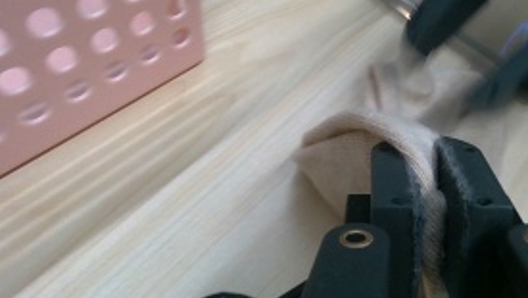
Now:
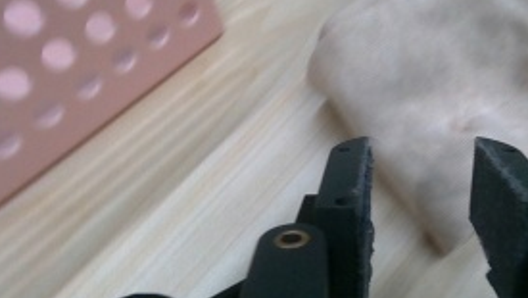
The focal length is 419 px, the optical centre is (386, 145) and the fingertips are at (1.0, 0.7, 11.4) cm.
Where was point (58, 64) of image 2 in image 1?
[59, 69]
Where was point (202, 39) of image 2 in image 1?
[187, 62]
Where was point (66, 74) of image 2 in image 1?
[63, 78]
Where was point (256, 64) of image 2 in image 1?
[235, 90]
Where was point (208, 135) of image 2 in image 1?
[186, 150]
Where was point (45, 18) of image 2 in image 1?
[61, 26]
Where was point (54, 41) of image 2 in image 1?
[62, 48]
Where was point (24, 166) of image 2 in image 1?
out of view
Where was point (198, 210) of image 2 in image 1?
[174, 219]
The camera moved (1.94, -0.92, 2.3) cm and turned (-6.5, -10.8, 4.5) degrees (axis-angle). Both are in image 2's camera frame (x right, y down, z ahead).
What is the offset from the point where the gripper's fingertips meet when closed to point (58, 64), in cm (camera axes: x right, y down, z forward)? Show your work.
Same point in image 1: (59, 69)
Lens distortion: small
Without the rotation = (59, 69) rotated by (6.5, 10.8, -4.5) degrees = (159, 51)
Parallax in x = 159 − 58 = 101 px
Pixels from centre = 159 − 386 = -227 px
Depth = (focal length × move right − pixels from centre × move ahead) ÷ parallax = (419 × 1.94 − (-227) × 2.3) ÷ 101 = (812.86 − (-522.1)) ÷ 101 = 1334.96 ÷ 101 = 13.2 cm
Right of the camera = (x − centre x) × depth ÷ focal length = (58 − 386) × 13.2 ÷ 419 = -10.3 cm
Down from the camera = (y − centre y) × depth ÷ focal length = (64 − 145) × 13.2 ÷ 419 = -2.6 cm
Offset = (right, down, depth) − fingertips = (-10.3, -2.6, 13.2) − (1.0, 0.7, 11.4) = (-11.3, -3.3, 1.8) cm
Between the fingers? no
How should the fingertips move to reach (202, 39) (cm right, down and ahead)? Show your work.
Same point in image 1: (187, 62)
Lens distortion: small
Without the rotation = (187, 62) rotated by (6.5, 10.8, -4.5) degrees = (266, 31)
Parallax in x = 266 − 202 = 64 px
Pixels from centre = 266 − 386 = -120 px
Depth = (focal length × move right − pixels from centre × move ahead) ÷ parallax = (419 × 1.94 − (-120) × 2.3) ÷ 64 = (812.86 − (-276)) ÷ 64 = 1088.86 ÷ 64 = 17.0 cm
Right of the camera = (x − centre x) × depth ÷ focal length = (202 − 386) × 17.0 ÷ 419 = -7.5 cm
Down from the camera = (y − centre y) × depth ÷ focal length = (39 − 145) × 17.0 ÷ 419 = -4.3 cm
Offset = (right, down, depth) − fingertips = (-7.5, -4.3, 17.0) − (1.0, 0.7, 11.4) = (-8.5, -5.0, 5.6) cm
Between the fingers? no
